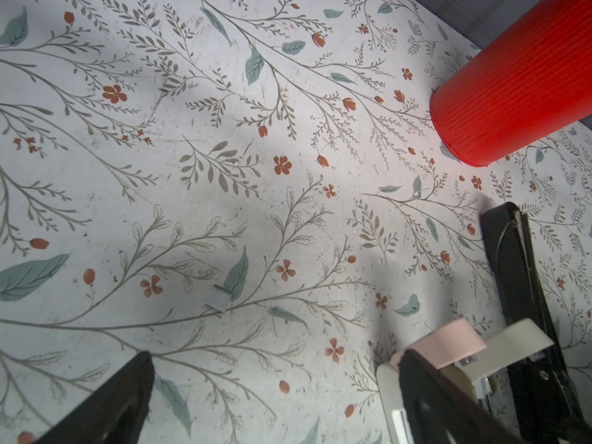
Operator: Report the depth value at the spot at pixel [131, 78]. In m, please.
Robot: 0.173m
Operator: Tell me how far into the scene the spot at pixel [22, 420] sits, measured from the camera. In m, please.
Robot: 0.108m
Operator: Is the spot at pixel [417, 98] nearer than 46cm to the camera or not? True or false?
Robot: true
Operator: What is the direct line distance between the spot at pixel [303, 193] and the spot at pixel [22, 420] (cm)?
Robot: 19.9cm
